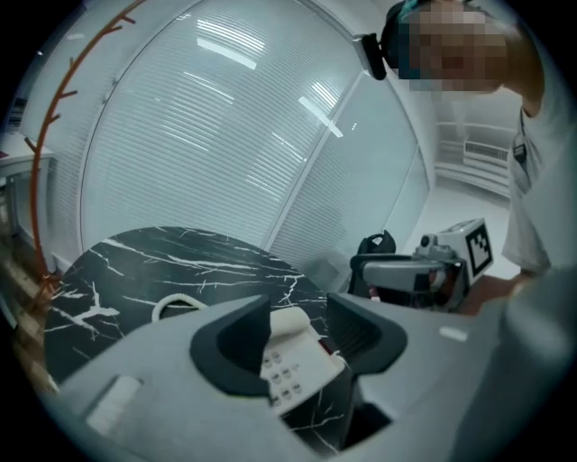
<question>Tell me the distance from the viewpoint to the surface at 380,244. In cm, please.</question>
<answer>85.8 cm</answer>
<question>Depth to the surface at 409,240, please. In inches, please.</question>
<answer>77.9 in</answer>
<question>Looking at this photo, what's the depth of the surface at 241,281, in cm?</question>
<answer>41.9 cm</answer>
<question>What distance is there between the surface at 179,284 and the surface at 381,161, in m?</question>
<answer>1.482 m</answer>
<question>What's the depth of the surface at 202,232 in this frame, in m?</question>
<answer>0.559 m</answer>
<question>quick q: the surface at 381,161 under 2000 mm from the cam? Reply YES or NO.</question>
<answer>YES</answer>
